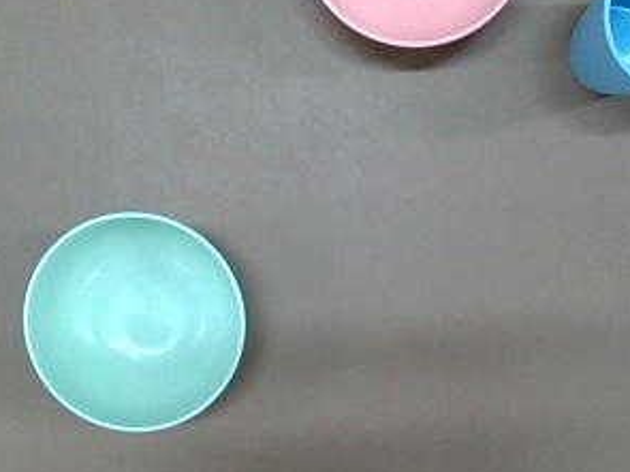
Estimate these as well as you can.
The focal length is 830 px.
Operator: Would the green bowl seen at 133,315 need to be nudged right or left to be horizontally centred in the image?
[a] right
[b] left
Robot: [a] right
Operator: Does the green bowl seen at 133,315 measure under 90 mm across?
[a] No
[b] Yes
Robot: [a] No
